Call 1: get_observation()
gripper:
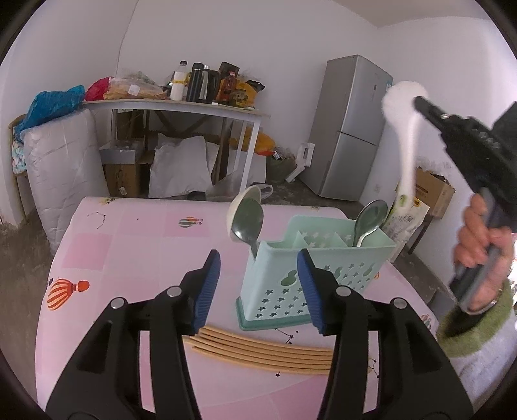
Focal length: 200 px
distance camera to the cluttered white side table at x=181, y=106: 82.9 cm
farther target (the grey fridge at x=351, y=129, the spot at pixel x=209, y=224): the grey fridge at x=351, y=129
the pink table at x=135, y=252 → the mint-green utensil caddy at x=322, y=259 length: 29.1 cm
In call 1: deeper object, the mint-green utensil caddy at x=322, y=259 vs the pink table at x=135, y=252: the pink table
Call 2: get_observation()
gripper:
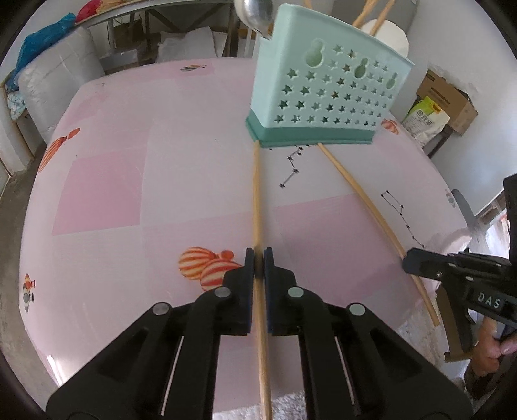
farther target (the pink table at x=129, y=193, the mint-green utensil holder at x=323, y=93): the mint-green utensil holder
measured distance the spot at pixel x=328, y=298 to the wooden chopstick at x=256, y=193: 9.7 cm
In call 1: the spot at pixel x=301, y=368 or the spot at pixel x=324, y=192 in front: the spot at pixel x=301, y=368
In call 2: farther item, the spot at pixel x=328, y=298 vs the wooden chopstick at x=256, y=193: the wooden chopstick at x=256, y=193
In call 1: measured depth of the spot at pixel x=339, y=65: 165.2 cm
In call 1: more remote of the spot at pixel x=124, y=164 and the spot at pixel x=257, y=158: the spot at pixel x=257, y=158
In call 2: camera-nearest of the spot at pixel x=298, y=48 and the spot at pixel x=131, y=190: the spot at pixel x=298, y=48
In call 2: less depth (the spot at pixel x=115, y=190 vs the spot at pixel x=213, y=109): the spot at pixel x=115, y=190
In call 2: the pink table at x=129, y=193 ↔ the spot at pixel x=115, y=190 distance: 1.6 cm
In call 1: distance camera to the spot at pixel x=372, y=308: 6.5 cm
